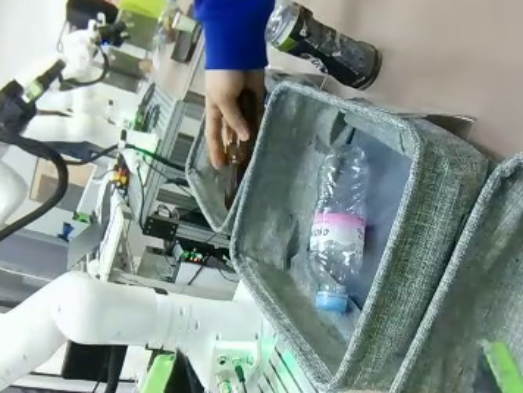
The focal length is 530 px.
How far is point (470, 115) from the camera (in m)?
0.461
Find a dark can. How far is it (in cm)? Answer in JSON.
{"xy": [341, 56], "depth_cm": 58.9}
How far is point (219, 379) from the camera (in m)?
0.980
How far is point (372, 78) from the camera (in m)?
0.616
